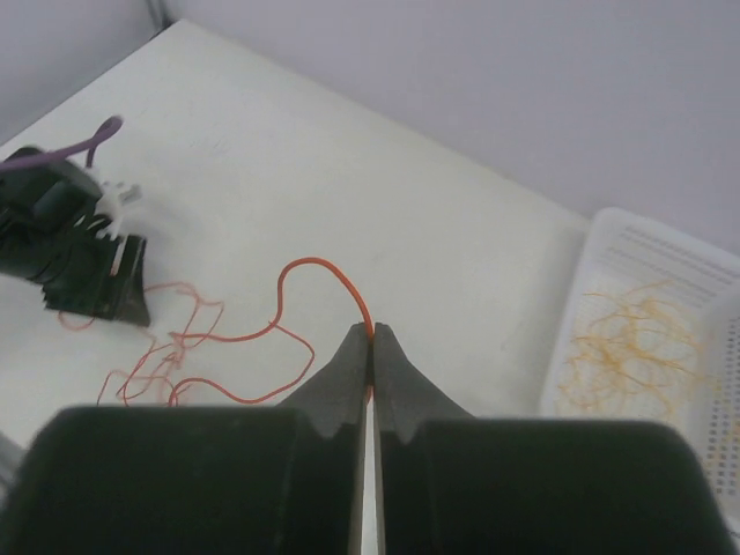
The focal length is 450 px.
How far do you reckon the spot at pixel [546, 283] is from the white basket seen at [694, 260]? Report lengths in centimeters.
Approximately 19.9 centimeters.
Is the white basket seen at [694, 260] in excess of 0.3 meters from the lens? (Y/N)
Y
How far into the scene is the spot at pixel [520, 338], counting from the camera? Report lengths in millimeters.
It's about 632 millimeters away.
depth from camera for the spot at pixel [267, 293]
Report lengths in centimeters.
That's 62.2 centimeters.
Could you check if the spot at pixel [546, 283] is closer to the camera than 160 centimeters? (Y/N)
Y
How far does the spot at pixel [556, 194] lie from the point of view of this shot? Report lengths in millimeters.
Approximately 743 millimeters.
